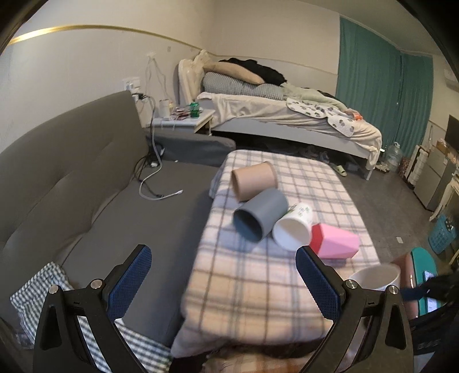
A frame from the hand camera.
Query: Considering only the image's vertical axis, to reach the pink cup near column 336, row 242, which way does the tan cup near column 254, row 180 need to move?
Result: down
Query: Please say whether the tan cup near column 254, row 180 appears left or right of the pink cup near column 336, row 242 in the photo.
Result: left
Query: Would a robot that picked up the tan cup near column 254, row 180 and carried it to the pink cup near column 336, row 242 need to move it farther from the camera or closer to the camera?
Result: closer
